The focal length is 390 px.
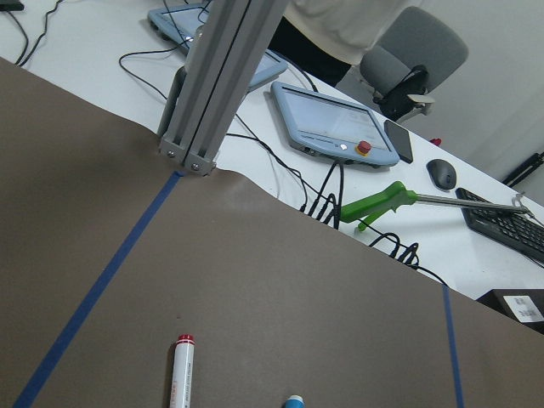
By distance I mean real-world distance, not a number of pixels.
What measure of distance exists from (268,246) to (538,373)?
1.346ft

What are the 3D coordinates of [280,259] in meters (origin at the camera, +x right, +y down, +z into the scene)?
(0.010, 0.061, 0.447)

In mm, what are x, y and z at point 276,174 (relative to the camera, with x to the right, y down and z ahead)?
(9, -57, 720)

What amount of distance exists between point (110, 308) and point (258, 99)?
22.63 inches

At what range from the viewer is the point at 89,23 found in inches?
29.38

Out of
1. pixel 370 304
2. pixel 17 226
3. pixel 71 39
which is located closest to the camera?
pixel 17 226

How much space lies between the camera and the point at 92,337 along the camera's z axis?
1.019 feet

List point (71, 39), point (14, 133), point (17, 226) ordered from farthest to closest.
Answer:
1. point (71, 39)
2. point (14, 133)
3. point (17, 226)

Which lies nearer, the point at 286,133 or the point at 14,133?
the point at 14,133

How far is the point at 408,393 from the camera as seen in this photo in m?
0.421

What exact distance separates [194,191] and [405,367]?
0.308 m

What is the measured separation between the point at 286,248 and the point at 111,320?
0.675 feet

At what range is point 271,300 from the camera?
411 mm

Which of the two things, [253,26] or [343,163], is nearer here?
[253,26]

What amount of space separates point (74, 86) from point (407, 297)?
0.598 meters

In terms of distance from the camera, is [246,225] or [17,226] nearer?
[17,226]

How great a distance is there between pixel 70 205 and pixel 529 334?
2.050ft

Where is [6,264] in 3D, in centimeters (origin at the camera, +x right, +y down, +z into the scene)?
(-21.6, 4.8, 31.9)

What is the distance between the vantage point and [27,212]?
353 millimetres

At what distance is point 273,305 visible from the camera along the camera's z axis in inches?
16.09

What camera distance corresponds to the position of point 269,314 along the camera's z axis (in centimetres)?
40.0

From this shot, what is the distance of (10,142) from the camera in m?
0.393

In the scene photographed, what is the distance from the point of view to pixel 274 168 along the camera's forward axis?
0.727 meters
